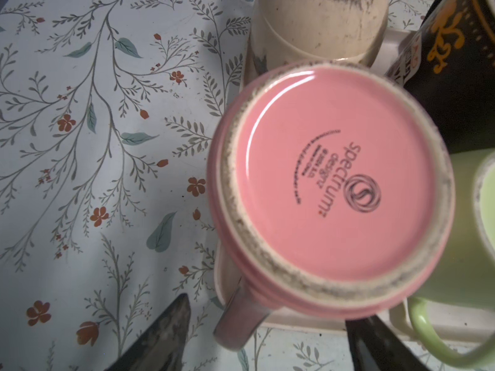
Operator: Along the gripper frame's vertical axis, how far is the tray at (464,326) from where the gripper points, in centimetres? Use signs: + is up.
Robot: -8.3
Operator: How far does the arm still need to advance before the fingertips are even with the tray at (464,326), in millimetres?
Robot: 39
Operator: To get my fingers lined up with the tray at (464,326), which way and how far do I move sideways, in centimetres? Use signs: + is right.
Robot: 15.9
